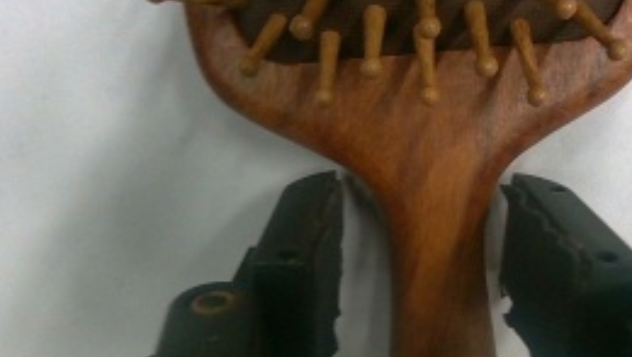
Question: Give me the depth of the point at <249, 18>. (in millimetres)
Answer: approximately 78 millimetres

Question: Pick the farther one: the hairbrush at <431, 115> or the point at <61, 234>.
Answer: the point at <61, 234>

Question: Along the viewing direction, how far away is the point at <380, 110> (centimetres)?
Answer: approximately 8.0 centimetres

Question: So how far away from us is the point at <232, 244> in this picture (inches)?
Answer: approximately 4.5 inches

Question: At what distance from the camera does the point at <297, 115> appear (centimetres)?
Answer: approximately 8.2 centimetres

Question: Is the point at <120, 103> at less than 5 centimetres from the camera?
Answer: no

